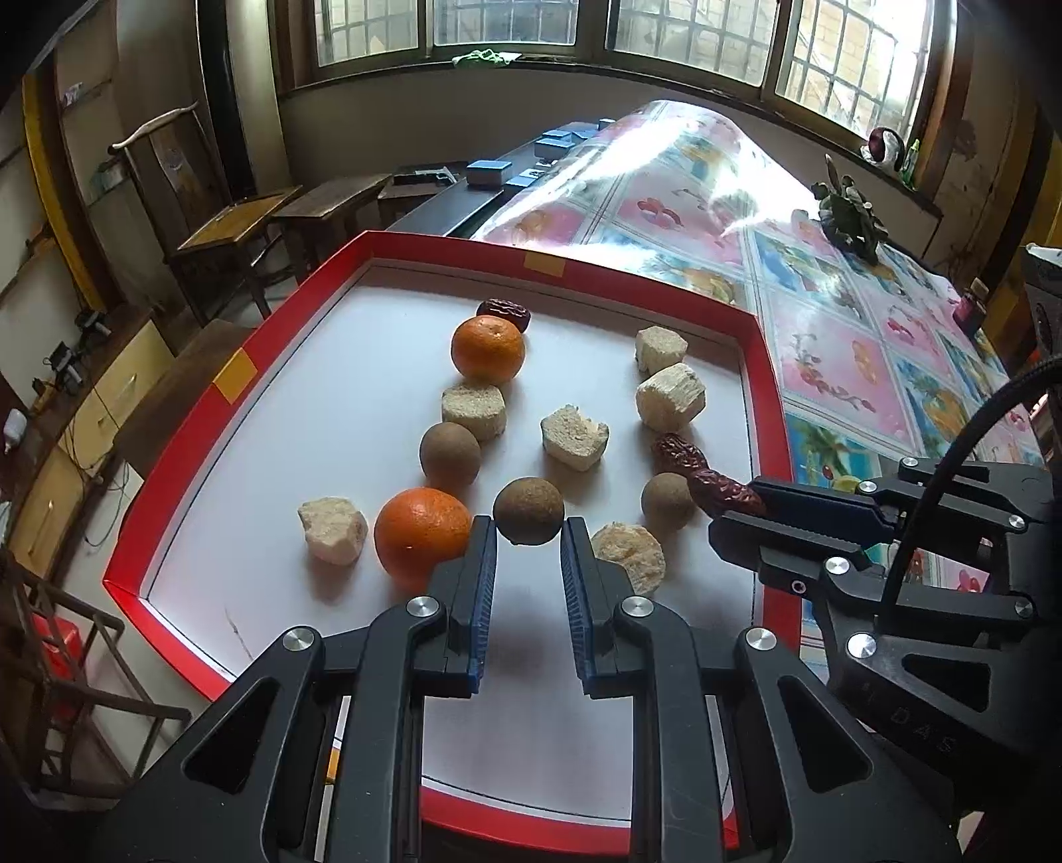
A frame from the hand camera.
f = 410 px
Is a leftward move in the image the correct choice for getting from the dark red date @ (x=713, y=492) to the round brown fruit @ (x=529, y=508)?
Yes
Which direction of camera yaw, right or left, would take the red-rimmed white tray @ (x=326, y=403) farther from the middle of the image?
Right
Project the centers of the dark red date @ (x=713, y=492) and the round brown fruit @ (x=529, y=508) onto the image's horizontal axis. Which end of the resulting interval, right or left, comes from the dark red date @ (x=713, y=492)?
Right
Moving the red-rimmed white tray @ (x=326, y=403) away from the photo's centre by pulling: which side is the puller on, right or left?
Left
